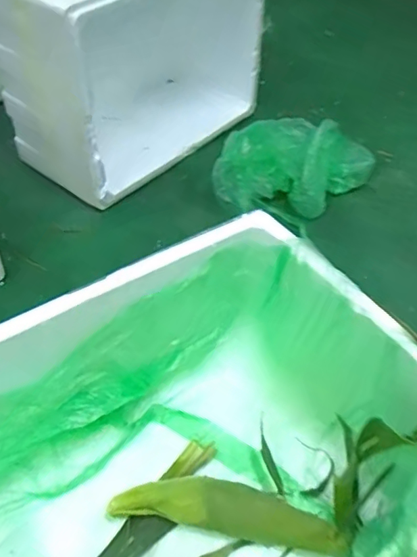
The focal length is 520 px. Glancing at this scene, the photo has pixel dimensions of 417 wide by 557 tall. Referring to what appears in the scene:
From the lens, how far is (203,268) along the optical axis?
0.716 metres

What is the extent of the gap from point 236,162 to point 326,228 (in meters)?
0.252

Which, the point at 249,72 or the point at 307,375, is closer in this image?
the point at 307,375

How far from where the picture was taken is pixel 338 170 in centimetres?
122.2

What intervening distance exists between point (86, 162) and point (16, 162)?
0.778ft

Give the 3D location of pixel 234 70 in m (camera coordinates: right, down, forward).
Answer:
(0.072, -0.570, 1.403)

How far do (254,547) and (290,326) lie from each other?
0.985 ft

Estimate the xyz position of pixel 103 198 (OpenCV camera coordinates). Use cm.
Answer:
(-23.5, -17.8, 115.7)

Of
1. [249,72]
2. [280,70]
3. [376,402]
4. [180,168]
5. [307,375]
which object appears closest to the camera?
[376,402]

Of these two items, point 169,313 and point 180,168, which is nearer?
point 169,313

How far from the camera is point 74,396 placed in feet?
2.324

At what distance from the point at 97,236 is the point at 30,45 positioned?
1.373 ft

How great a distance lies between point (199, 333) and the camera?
2.669ft

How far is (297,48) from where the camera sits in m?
1.970

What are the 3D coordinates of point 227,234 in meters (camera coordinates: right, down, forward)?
(0.026, -0.061, 0.717)

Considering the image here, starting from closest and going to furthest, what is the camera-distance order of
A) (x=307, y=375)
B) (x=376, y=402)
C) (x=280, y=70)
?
1. (x=376, y=402)
2. (x=307, y=375)
3. (x=280, y=70)

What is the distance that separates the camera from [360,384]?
2.270ft

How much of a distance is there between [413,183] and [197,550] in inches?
39.06

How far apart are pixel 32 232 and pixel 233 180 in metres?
0.459

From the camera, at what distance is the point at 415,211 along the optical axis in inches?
47.91

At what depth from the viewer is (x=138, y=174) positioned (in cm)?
119.4

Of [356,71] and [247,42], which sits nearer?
[247,42]

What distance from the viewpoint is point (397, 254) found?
1127 millimetres
